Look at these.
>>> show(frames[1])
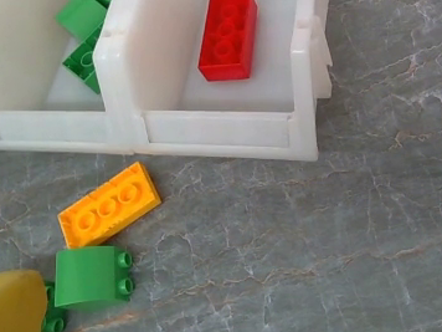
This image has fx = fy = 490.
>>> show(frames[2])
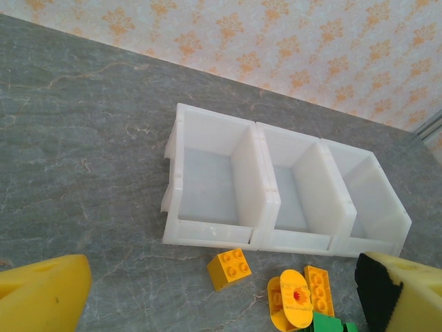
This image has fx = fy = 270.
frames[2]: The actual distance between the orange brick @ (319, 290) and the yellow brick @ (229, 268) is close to 143 millimeters.
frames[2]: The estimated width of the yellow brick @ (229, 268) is 46 millimeters.
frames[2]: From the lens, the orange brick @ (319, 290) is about 354 millimeters away.
